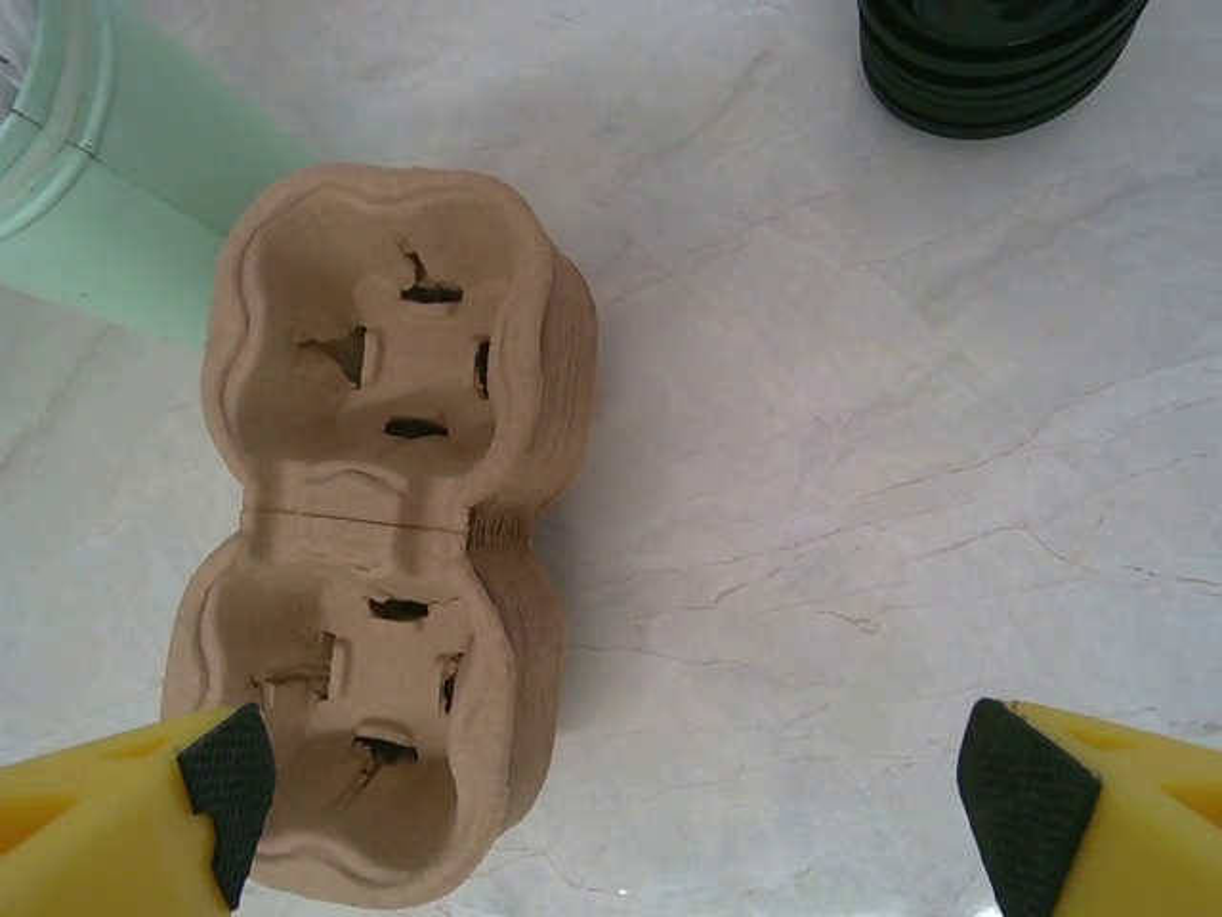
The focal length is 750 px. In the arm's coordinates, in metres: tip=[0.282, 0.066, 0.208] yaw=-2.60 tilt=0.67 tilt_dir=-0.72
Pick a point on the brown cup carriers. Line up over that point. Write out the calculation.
Brown cup carriers: pixel (384, 518)
Where the gripper would land: (733, 640)
Offset right in the image ≈ -0.088 m
Offset up in the image ≈ 0.039 m
Image right, in the arm's axes = (cos(yaw), sin(yaw)) = (cos(-2.60), sin(-2.60)) = (-0.857, -0.516)
Image up, in the arm's axes = (-sin(yaw), cos(yaw)) = (0.516, -0.857)
Move = offset right × image right + offset up × image up = -0.088 × (-0.857, -0.516) + 0.039 × (0.516, -0.857) = (0.096, 0.012) m
Goal = tip + move = (0.282, 0.066) + (0.096, 0.012) = (0.378, 0.078) m
Length of the move = √(0.096² + 0.012²) = 0.097 m
Already lined up (within 0.02 m)? 0.097 ≥ 0.02, so no
